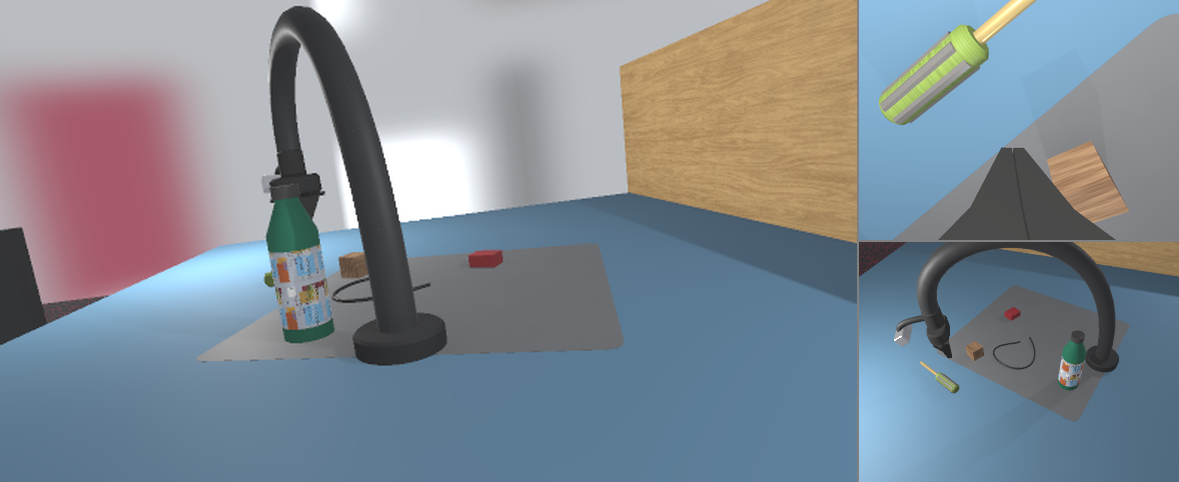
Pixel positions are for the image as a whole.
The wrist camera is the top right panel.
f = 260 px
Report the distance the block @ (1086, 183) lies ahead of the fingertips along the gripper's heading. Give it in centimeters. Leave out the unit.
3.2
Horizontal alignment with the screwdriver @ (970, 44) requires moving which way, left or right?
left
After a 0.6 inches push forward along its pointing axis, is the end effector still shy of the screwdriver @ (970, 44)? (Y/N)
Y
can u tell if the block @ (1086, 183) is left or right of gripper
right
